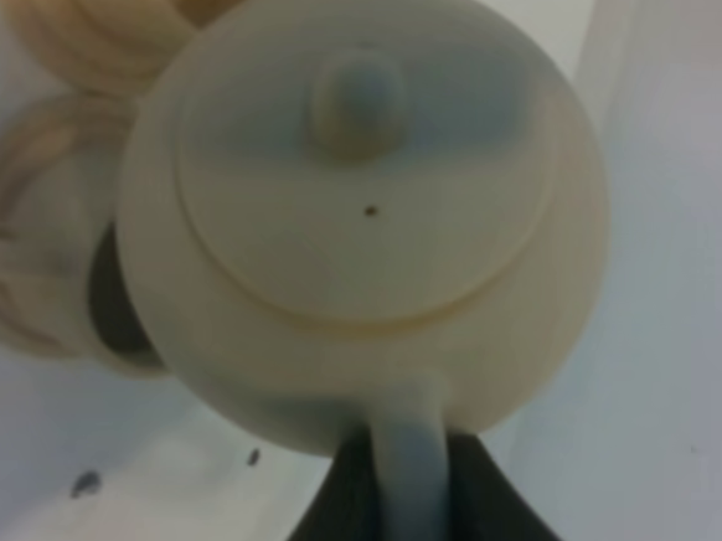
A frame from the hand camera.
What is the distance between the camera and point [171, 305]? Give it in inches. It's roughly 4.7 inches from the lens.
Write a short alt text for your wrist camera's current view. A blurry top-down view of a pale lidded teapot on a white surface, with other dishware beside it.
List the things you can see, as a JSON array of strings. ["pale lidded teapot", "cup-like item with a dark opening", "tan round dishware", "dark gripper parts", "white surface"]
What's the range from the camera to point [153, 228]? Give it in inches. I'd estimate 4.7 inches.
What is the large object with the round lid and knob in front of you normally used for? It is normally used for brewing and pouring tea.
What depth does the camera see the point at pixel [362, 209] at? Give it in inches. Maybe 4.6 inches.
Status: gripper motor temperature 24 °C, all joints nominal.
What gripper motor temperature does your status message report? 24 °C
